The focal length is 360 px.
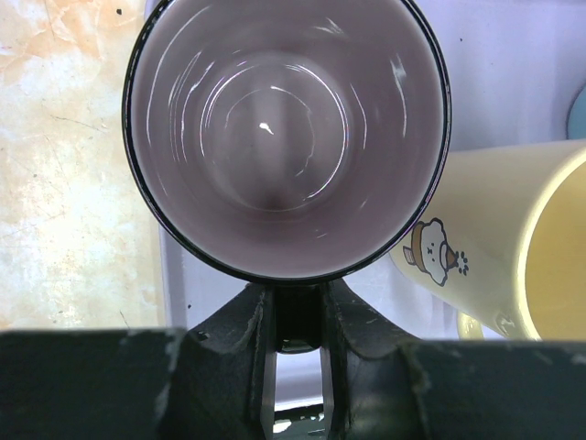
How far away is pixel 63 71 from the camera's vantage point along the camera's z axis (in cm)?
16.0

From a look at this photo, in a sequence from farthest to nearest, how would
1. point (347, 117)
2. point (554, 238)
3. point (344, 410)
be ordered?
point (554, 238) → point (347, 117) → point (344, 410)

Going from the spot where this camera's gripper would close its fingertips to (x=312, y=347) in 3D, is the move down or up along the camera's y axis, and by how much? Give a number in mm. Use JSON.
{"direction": "down", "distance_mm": 23}

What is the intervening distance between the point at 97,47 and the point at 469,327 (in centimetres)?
23.0

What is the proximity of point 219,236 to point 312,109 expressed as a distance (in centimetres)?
6.3

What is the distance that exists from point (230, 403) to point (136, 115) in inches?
2.88

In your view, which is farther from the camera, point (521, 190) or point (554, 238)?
point (554, 238)

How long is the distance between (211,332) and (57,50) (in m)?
0.16

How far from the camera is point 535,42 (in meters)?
0.20

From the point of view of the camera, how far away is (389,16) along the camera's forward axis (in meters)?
0.10

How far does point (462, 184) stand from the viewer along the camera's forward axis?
139mm

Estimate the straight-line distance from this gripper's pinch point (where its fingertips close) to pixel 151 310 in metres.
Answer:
0.09

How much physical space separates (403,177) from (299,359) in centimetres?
12.9

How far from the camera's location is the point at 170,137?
0.11 meters

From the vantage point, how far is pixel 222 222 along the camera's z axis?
0.387 feet

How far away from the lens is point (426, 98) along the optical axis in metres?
0.10

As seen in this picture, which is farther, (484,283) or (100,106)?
(100,106)

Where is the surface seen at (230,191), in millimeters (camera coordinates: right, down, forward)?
(-25, -11, 134)

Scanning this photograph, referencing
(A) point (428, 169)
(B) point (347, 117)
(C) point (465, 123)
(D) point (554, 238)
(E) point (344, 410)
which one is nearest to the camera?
(E) point (344, 410)

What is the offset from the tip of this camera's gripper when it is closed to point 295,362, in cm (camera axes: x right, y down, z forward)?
(-0.2, 6.0, 4.9)

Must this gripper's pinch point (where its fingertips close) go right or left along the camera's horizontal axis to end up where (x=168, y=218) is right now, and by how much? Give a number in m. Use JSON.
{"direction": "left", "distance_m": 0.034}

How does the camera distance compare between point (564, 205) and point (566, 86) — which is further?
point (566, 86)

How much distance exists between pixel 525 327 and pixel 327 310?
0.218ft

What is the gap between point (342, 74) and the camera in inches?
4.86

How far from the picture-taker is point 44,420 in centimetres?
3.0

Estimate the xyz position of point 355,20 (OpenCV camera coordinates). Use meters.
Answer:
(0.017, -0.059, 0.104)

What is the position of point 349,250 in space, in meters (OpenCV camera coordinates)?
(0.015, 0.009, 0.107)
